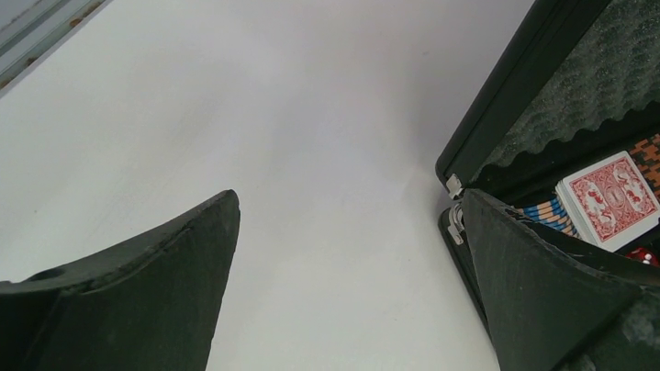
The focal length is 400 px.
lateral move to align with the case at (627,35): Right 5.8 in
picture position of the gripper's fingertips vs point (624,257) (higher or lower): Higher
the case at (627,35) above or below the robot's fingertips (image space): Above
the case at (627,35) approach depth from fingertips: 3.9 in
